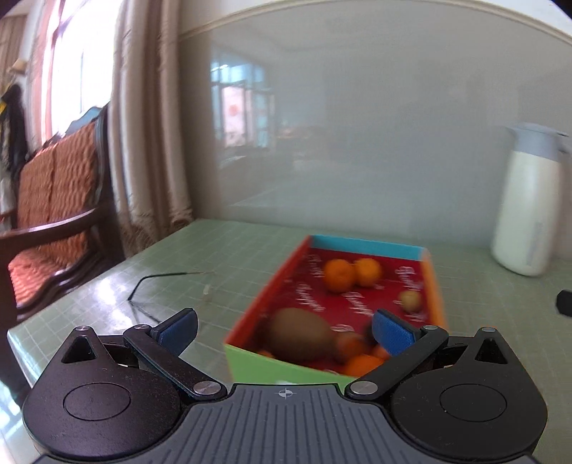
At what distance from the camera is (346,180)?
553 millimetres

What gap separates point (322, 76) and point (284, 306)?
1.559 ft

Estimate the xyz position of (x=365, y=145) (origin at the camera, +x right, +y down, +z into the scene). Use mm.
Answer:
(166, -211, 508)

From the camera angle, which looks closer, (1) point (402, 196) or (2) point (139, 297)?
(2) point (139, 297)

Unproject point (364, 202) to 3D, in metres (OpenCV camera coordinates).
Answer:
(0.170, -0.096, 0.553)

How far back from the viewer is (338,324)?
289 mm

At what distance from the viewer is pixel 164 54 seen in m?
0.499

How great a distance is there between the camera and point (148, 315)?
30.5 cm

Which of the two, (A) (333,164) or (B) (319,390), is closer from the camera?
(B) (319,390)

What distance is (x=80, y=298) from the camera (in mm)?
323

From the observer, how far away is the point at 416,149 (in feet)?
1.535

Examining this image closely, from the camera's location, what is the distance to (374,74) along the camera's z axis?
440mm

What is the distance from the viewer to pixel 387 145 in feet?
1.607

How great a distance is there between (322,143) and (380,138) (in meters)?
0.125

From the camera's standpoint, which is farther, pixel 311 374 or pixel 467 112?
pixel 467 112

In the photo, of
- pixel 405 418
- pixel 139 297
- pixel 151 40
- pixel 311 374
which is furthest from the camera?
pixel 151 40

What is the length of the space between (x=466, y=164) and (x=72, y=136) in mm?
1236

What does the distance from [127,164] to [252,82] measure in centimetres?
36.8

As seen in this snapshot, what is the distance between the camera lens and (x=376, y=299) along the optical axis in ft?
1.078

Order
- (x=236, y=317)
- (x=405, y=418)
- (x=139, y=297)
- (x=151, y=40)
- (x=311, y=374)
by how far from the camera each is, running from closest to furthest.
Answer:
1. (x=405, y=418)
2. (x=311, y=374)
3. (x=236, y=317)
4. (x=139, y=297)
5. (x=151, y=40)

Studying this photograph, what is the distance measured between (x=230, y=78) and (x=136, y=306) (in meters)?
0.558

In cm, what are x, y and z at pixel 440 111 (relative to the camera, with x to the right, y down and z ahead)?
(30.9, -26.9, 41.7)

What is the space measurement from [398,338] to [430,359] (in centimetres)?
3.3
